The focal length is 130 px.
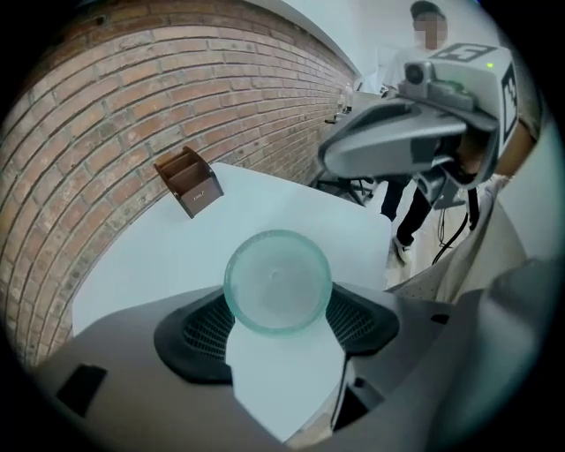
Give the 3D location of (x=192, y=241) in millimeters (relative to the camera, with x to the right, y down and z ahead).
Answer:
(-180, 38, 238)

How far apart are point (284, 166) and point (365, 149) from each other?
0.870m

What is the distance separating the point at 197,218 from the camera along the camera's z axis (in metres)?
0.277

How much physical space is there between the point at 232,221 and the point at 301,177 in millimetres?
992

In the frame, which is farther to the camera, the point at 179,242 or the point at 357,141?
the point at 179,242

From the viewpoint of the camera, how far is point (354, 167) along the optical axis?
8.1 cm

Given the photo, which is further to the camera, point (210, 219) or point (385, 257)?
point (210, 219)

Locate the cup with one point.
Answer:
(278, 282)

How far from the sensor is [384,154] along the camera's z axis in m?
0.065

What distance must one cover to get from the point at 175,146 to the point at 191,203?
257 millimetres

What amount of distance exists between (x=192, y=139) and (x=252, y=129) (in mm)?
292

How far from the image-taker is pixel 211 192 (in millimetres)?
293

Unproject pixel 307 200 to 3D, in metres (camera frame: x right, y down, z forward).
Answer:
(0.057, -0.048, 0.283)

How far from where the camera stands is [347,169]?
84mm

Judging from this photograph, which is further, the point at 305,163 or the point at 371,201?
the point at 371,201

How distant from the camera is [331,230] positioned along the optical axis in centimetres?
22.9

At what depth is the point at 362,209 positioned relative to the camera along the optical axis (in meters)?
0.254

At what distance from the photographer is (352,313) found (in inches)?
2.24
